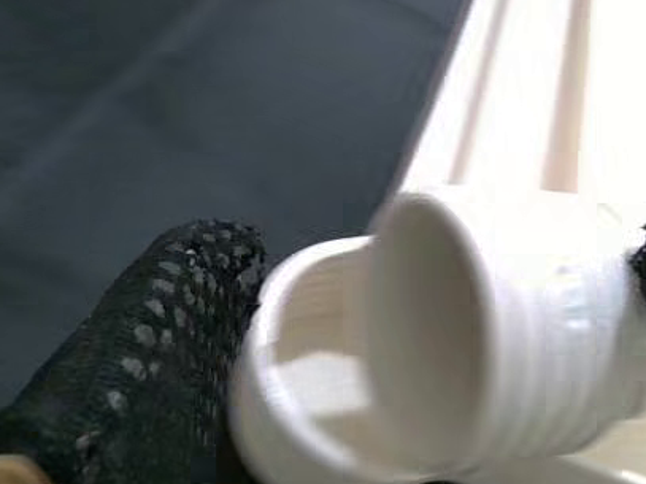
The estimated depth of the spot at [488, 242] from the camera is 8.8 cm.
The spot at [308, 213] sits 20.4 cm from the camera.
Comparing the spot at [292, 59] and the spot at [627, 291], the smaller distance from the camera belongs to the spot at [627, 291].
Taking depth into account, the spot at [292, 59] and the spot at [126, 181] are 9.3 cm apart.
